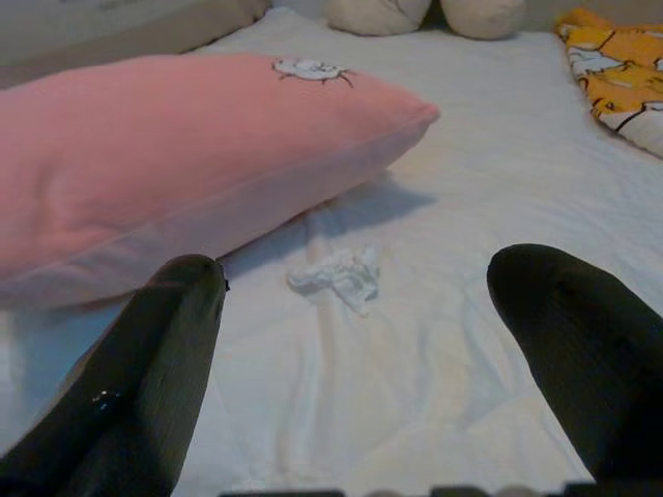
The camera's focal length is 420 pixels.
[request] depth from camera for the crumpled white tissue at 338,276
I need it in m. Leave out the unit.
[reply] 0.353
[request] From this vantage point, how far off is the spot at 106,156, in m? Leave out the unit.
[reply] 0.283
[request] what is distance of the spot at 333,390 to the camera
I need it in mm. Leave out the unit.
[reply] 292
